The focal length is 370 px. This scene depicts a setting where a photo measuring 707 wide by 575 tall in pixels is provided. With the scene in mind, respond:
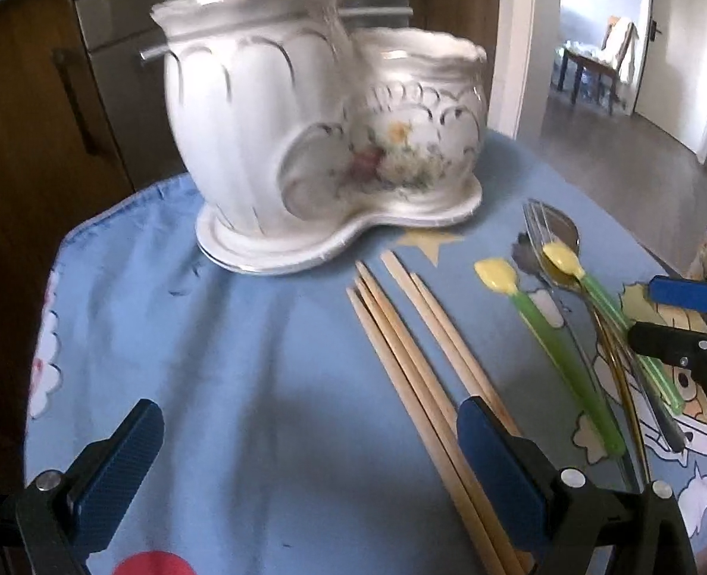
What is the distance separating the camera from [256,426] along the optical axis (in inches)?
5.62

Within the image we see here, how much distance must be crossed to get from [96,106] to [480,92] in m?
0.42

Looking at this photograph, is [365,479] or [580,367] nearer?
[365,479]

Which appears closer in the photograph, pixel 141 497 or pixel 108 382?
pixel 141 497

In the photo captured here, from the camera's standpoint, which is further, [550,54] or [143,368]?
[550,54]

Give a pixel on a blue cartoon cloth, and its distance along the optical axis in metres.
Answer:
(252, 389), 0.155 metres

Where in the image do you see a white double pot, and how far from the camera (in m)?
(312, 151), 0.144 m

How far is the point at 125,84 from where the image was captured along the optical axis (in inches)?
13.33

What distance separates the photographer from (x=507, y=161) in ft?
1.00

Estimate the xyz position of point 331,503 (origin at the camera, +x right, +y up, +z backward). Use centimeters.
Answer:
(-0.6, -8.3, -12.4)

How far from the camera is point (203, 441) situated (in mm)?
135

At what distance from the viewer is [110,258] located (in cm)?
20.2

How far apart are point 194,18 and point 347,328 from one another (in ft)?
0.51

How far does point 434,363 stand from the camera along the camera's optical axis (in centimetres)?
16.9

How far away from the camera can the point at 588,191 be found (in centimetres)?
130.5

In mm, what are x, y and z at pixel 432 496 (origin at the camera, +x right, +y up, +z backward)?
(34, -81, -126)

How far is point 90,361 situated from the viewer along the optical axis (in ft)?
0.51

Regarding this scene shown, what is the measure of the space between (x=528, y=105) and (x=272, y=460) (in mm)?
1206

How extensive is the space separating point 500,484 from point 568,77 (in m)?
3.37
